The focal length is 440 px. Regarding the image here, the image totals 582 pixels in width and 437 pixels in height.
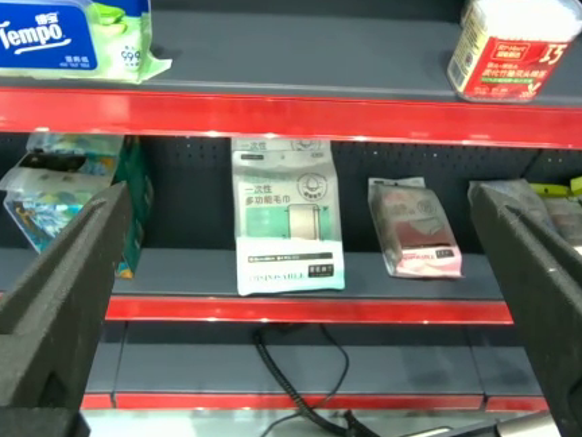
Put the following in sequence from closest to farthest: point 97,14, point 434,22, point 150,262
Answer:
1. point 97,14
2. point 434,22
3. point 150,262

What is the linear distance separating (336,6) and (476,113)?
0.701ft

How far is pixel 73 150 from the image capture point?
0.611 meters

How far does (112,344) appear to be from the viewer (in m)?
1.027

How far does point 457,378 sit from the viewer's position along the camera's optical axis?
3.544 ft

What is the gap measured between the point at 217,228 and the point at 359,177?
29.7 centimetres

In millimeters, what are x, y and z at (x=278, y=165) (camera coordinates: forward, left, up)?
(739, 23, 89)

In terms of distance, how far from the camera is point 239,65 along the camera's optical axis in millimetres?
417

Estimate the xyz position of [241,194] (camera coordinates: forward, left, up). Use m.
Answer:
(0.710, 0.081, 0.037)

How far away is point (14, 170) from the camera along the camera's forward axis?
0.580m

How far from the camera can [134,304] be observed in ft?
2.290

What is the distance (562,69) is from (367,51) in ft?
0.649

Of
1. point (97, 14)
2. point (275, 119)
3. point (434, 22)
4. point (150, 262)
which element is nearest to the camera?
point (97, 14)

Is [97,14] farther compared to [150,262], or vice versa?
[150,262]

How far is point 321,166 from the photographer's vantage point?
750mm

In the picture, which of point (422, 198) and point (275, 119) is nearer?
point (275, 119)

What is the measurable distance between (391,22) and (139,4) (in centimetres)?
28.5

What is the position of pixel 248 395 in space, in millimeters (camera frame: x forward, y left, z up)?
(1010, 100, -413)

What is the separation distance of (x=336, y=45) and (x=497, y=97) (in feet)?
0.542

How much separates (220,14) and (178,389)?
32.80 inches

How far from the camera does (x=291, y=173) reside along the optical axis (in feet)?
2.412

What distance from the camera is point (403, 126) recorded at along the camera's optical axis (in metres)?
0.415
